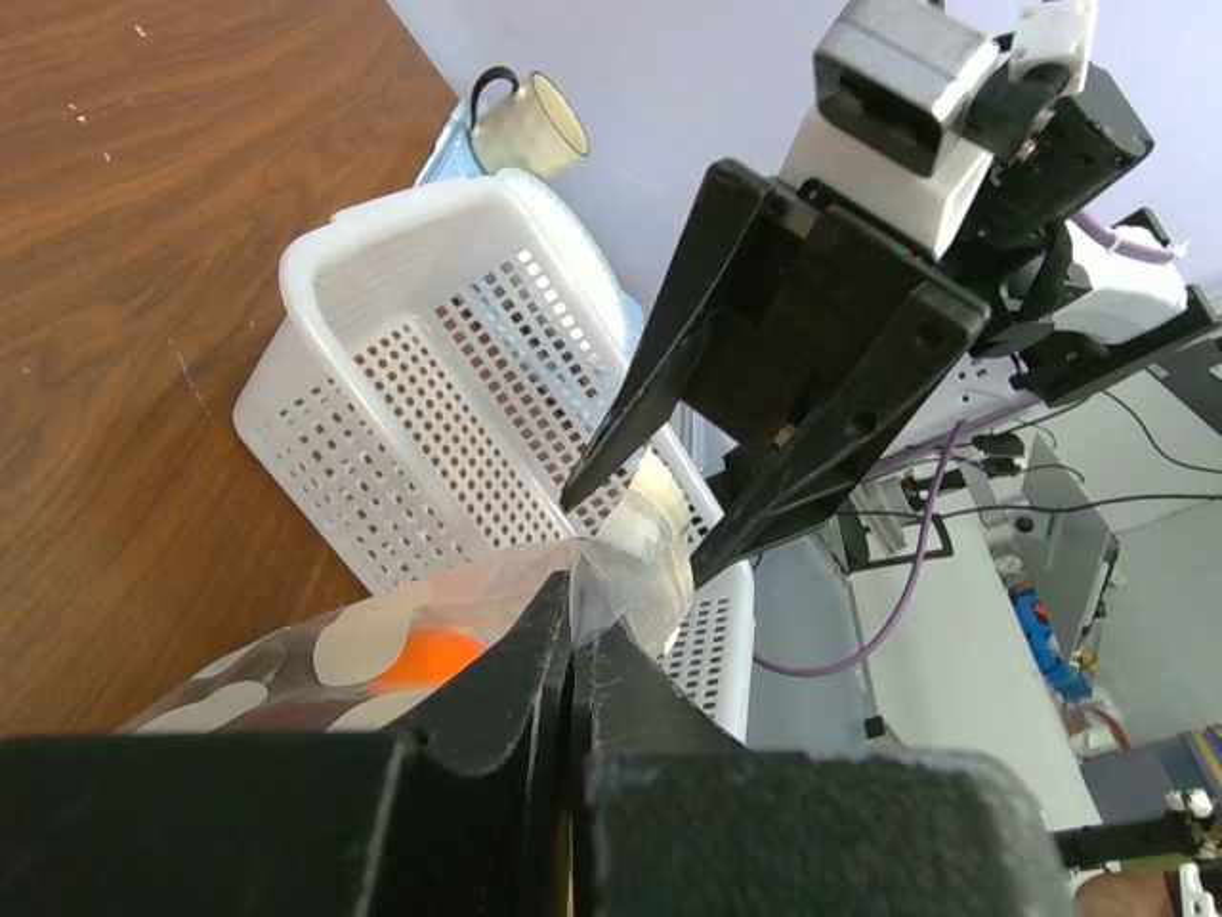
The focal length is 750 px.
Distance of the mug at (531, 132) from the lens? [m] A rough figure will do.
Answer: About 0.69 meters from the camera.
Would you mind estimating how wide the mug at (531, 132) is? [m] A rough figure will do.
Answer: About 0.11 meters across.
